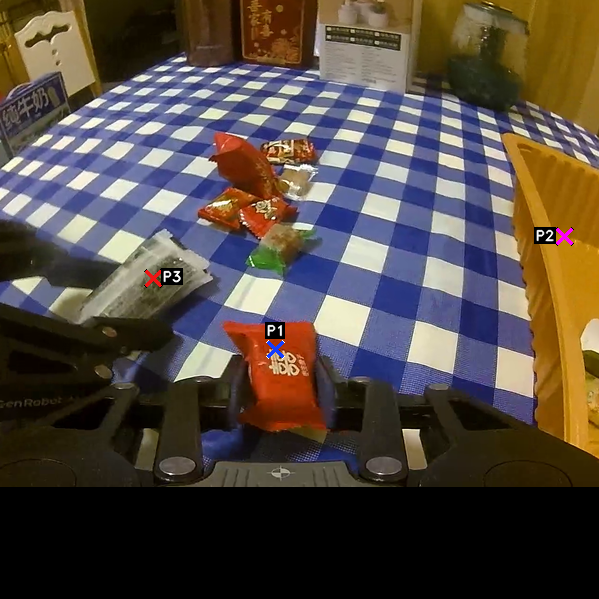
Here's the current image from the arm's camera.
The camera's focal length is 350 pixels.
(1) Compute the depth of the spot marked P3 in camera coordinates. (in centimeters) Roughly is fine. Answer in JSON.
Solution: {"answer_cm": 19}
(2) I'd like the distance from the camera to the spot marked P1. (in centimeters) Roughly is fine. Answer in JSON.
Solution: {"answer_cm": 13}
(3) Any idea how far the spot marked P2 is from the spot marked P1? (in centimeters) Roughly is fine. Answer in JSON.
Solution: {"answer_cm": 28}
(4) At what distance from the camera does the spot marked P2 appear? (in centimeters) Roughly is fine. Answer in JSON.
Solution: {"answer_cm": 25}
